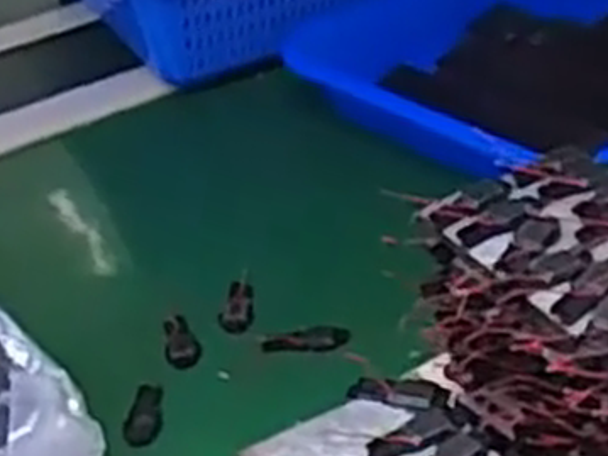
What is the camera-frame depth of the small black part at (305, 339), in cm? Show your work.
Edge pixels: (262, 339), (350, 339)
Actual size across the line of sight: about 4.1 cm
Apparent size = 350 - 262 = 88 px
Focal length: about 1300 px
Distance = focal length * actual size / apparent size = 1300 * 4.1 / 88 = 60.6 cm
